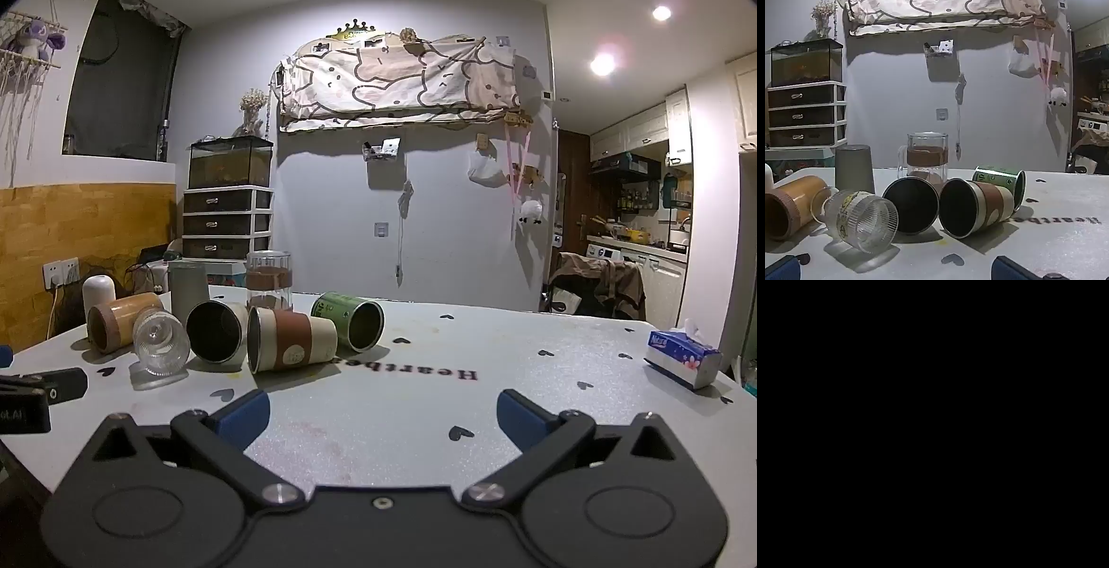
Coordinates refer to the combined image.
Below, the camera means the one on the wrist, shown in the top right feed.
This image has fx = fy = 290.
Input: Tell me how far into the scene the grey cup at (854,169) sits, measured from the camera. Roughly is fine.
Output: 458 millimeters
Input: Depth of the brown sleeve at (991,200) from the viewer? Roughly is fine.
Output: 394 millimeters
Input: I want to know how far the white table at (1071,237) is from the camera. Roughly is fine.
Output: 394 millimeters
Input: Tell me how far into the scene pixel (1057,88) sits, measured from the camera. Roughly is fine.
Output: 1334 millimeters
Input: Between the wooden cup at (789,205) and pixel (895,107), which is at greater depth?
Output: Pixel (895,107)
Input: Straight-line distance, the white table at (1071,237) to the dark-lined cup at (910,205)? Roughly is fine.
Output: 254 millimeters
